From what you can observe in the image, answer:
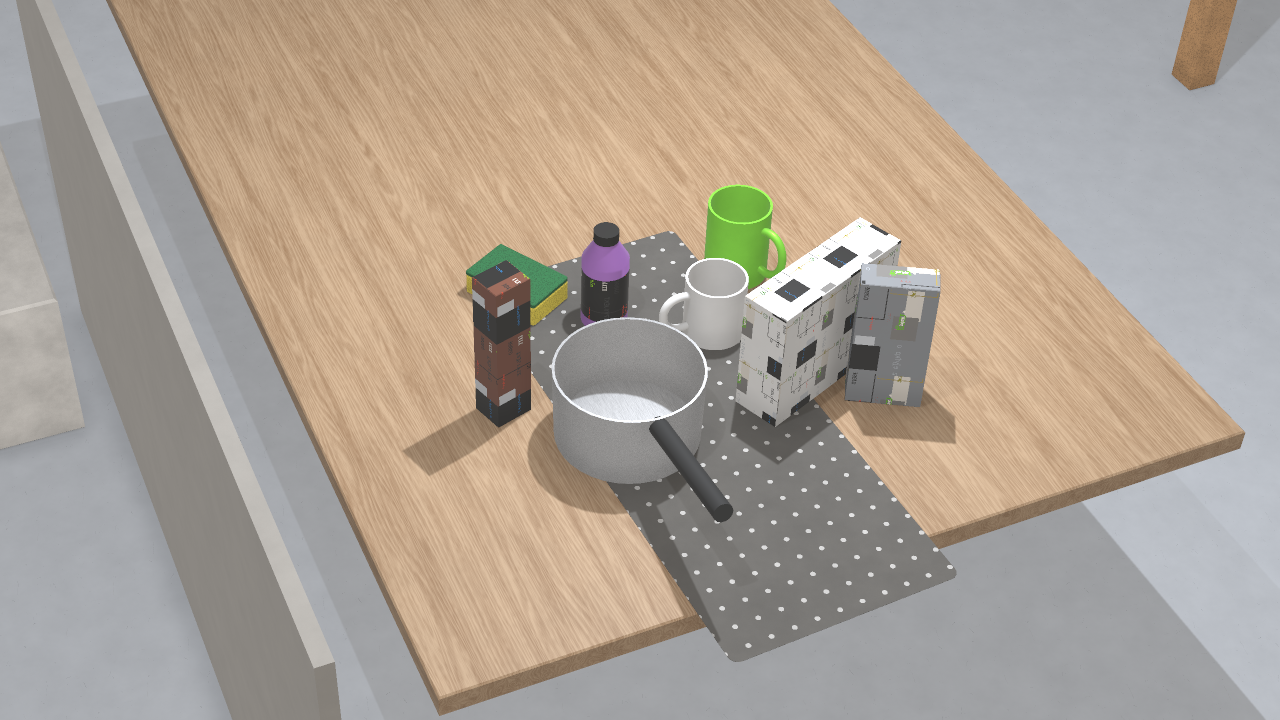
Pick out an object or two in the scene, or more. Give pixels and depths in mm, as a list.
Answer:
- box (892, 334): 2159 mm
- pot (633, 389): 2229 mm

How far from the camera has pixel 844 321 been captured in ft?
7.197

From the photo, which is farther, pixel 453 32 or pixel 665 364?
pixel 453 32

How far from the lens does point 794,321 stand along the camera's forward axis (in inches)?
82.78

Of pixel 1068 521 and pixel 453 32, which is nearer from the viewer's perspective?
pixel 453 32

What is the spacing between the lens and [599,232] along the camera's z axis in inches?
88.01

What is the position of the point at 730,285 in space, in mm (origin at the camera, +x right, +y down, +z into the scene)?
(107, -88, 2307)

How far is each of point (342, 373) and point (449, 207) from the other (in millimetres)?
331

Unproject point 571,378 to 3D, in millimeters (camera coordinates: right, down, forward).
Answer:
(-77, 21, 2195)

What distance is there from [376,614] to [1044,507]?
1.077 m

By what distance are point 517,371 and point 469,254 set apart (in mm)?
306

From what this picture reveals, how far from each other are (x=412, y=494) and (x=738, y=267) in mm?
476

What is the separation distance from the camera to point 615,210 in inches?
97.74

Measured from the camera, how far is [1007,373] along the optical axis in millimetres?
2277

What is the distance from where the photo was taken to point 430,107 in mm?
2638

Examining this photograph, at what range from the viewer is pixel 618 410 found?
7.225ft

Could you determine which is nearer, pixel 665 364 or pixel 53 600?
pixel 665 364

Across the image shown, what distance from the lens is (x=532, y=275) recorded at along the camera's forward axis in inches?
91.65
